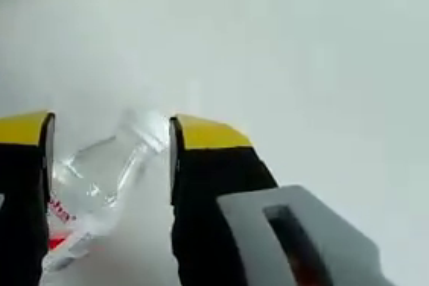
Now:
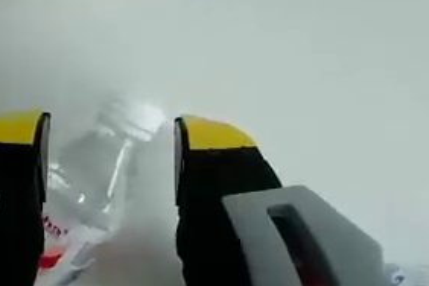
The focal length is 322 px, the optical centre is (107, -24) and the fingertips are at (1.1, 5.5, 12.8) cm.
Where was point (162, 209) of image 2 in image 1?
[157, 220]
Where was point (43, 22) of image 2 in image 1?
[72, 33]
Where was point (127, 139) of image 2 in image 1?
[143, 144]
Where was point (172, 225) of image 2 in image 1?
[167, 228]
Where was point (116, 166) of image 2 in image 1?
[129, 166]
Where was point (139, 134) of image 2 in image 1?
[153, 143]
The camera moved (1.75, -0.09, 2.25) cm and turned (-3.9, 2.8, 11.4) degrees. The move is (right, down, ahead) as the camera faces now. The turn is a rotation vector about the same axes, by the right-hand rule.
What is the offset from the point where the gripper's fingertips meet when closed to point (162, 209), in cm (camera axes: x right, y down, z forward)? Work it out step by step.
In image 1: (157, 220)
Lens distortion: too large to triangulate
Depth ≈ 14.4 cm
Right of the camera ≈ 3.1 cm
Down from the camera ≈ 13.1 cm
Offset = (right, down, depth) - fingertips = (3.1, 13.1, 14.4) - (1.1, 5.5, 12.8) = (2.0, 7.6, 1.6) cm
Between the fingers? no
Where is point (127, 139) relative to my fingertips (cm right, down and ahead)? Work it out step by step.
In image 1: (143, 144)
Lens distortion: too large to triangulate
Depth ≈ 14.0 cm
Right of the camera ≈ 1.0 cm
Down from the camera ≈ 7.8 cm
Offset = (right, down, depth) - fingertips = (1.0, 7.8, 14.0) - (1.1, 5.5, 12.8) = (-0.1, 2.3, 1.2) cm
Between the fingers? no
